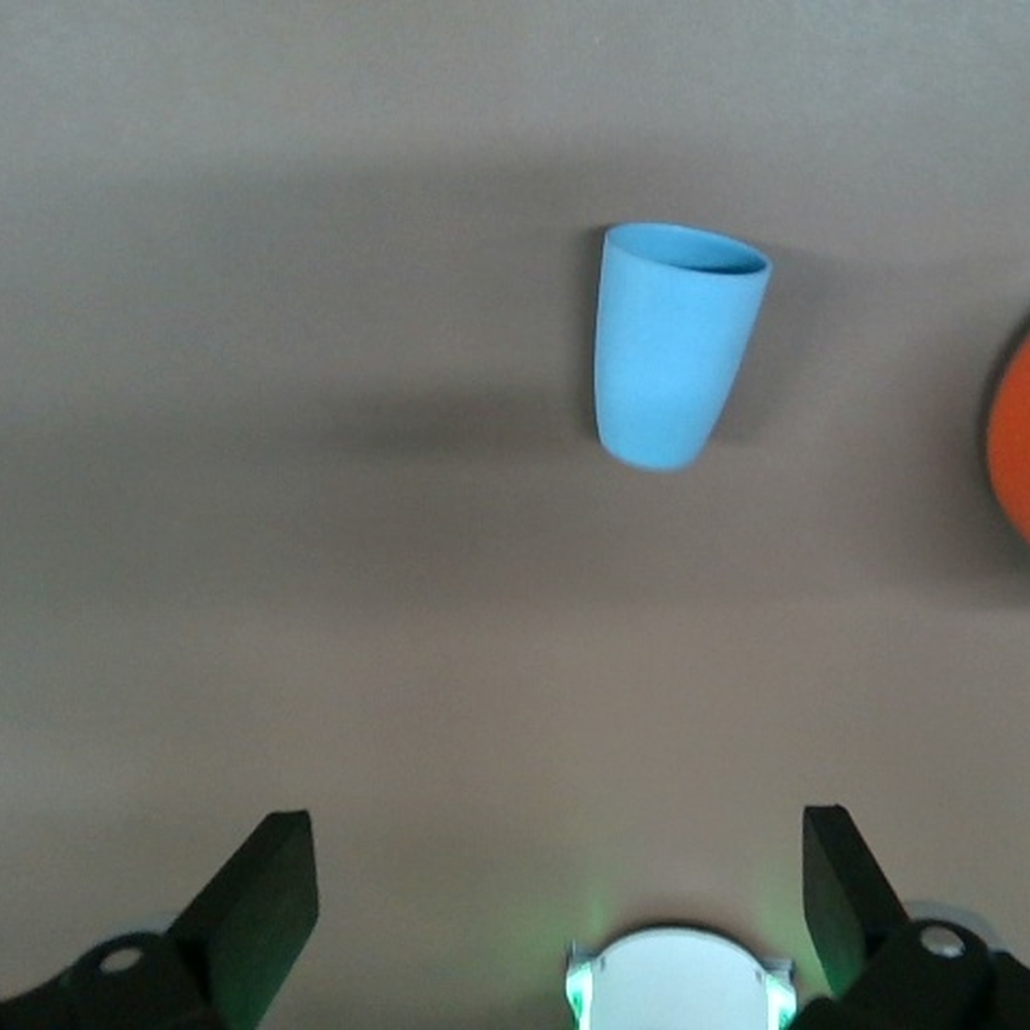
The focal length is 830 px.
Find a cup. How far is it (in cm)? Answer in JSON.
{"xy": [683, 288], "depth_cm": 36.4}
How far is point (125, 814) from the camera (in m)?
0.65
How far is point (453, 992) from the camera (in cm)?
72.2
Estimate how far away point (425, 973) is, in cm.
71.2
